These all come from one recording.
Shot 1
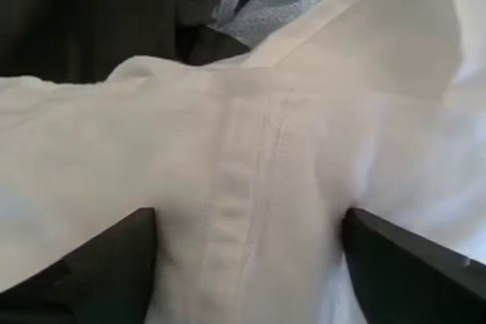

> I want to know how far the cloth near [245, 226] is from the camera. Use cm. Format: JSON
{"result_cm": 10}
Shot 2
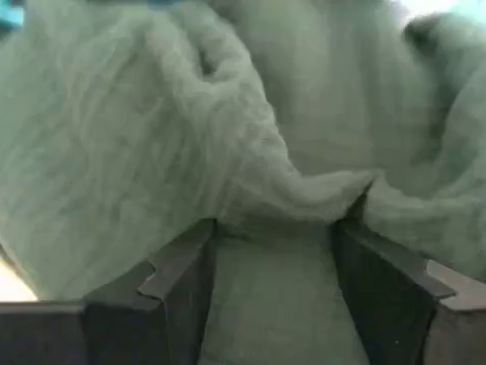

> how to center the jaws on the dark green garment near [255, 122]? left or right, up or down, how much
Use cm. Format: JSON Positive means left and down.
{"left_cm": 1, "down_cm": -4}
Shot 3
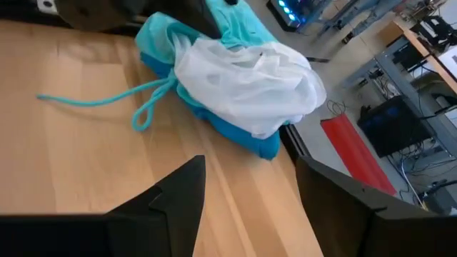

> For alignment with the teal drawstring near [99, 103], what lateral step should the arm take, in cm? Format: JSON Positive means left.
{"left_cm": 16}
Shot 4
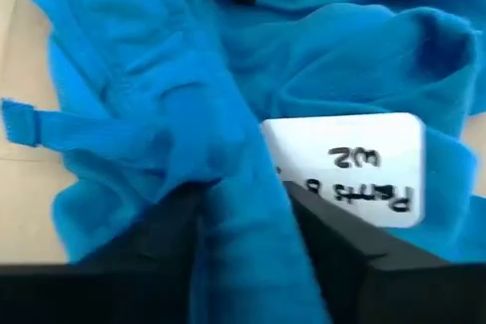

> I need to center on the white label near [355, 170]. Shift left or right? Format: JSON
{"result": "right"}
